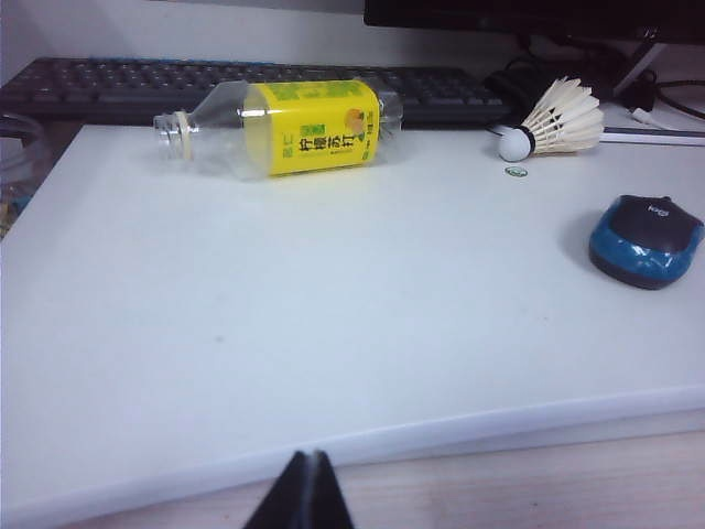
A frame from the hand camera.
Horizontally in the photo, is the path from the keyboard at (91, 90) to the mouse at (644, 239) to the right or to the left?
right
I need the badminton ball at (564, 123) at the keyboard at (91, 90). Do I move it left or right in the picture?
left
Answer farther or closer: relative to the camera, which way must the mouse at (644, 239) move to reach the badminton ball at (564, 123)?
farther
In the image, going from the mouse at (644, 239) to the keyboard at (91, 90), is the direction up or down?
up
To bring the badminton ball at (564, 123) over to the mouse at (644, 239), does the robot need to move it down or up in the image?
down
